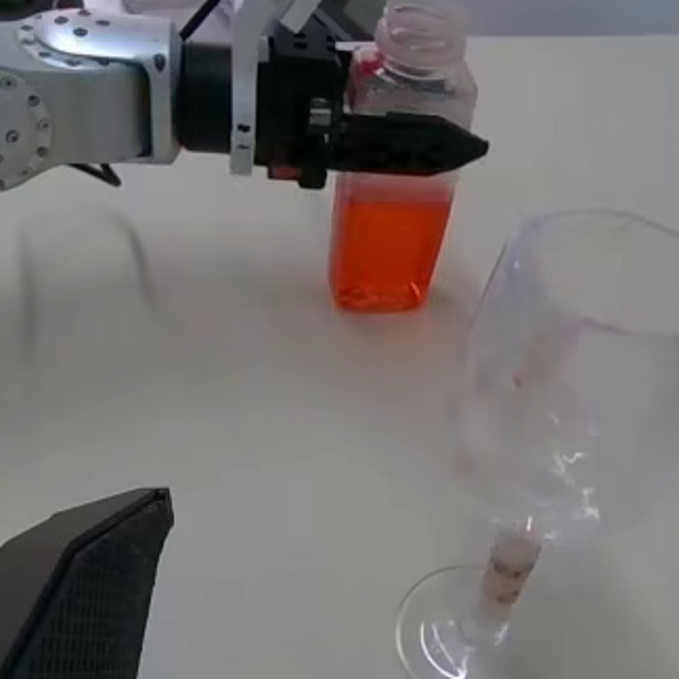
Input: How about the orange-red drink, does it exceed 3 cm across? Yes or no?
Output: yes
